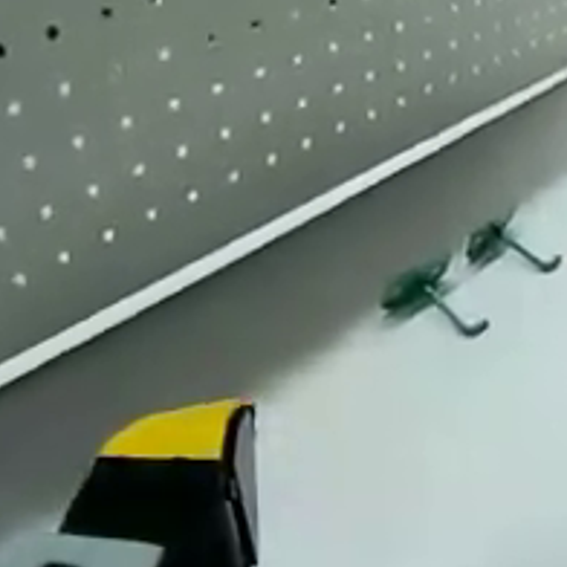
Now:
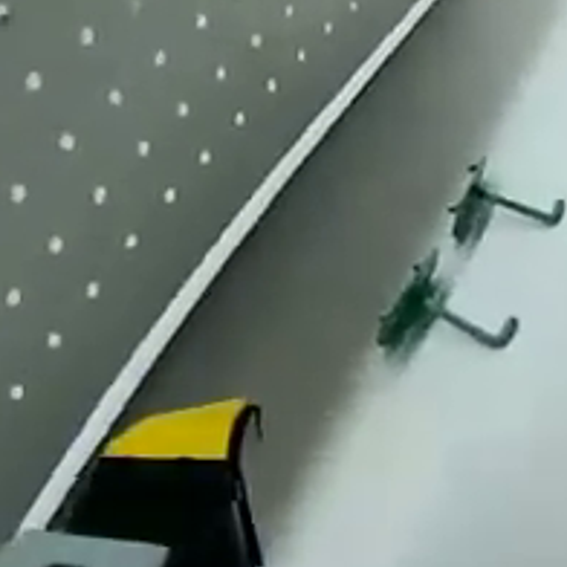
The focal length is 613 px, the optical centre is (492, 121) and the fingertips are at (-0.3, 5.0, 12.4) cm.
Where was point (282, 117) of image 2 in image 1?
[345, 154]
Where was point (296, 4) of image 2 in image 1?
[380, 72]
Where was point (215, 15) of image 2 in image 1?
[311, 59]
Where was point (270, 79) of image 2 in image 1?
[340, 123]
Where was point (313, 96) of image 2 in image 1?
[379, 149]
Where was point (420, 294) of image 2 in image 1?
[426, 282]
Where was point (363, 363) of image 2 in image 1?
[359, 315]
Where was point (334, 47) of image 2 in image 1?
[405, 115]
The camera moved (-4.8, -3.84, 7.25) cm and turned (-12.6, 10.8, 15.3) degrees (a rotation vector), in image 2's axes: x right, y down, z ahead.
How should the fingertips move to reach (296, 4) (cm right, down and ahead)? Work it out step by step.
Same point in image 1: (380, 72)
Lens distortion: too large to triangulate
Depth ≈ 28.2 cm
Right of the camera ≈ -9.5 cm
Down from the camera ≈ -5.6 cm
From the fingertips = (right, down, depth) − fingertips = (-9.5, -5.6, 28.2) − (-0.3, 5.0, 12.4) = (-9.2, -10.6, 15.8) cm
Is that point where the fingertips would close? no
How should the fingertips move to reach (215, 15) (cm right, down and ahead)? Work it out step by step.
Same point in image 1: (311, 59)
Lens distortion: too large to triangulate
Depth ≈ 23.3 cm
Right of the camera ≈ -11.5 cm
Down from the camera ≈ -4.4 cm
From the fingertips = (right, down, depth) − fingertips = (-11.5, -4.4, 23.3) − (-0.3, 5.0, 12.4) = (-11.2, -9.4, 10.9) cm
Is that point where the fingertips would close? no
